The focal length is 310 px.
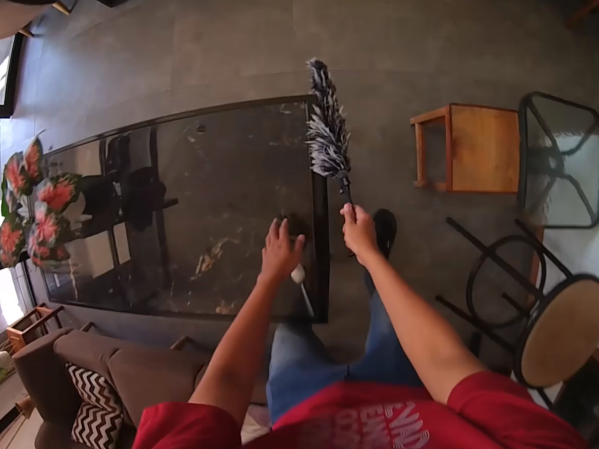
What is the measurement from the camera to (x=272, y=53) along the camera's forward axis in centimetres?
121.0

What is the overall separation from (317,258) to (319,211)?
0.136 meters

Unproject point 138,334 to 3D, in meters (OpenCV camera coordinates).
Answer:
(-0.928, 0.620, 1.496)

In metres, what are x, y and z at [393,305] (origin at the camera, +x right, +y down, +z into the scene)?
(0.161, 0.140, 0.495)

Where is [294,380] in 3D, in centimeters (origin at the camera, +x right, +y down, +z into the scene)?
(-1.2, 34.5, 61.7)

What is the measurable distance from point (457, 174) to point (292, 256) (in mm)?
544

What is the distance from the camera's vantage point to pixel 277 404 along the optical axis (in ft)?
1.872

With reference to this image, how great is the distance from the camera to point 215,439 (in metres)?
0.264

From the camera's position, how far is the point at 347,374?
0.588 meters

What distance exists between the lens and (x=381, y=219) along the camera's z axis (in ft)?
4.027

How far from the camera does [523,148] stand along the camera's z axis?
71.9 cm

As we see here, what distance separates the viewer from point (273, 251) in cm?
68.6

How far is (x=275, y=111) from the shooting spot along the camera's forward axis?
76.0cm

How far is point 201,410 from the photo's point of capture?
30.3 cm
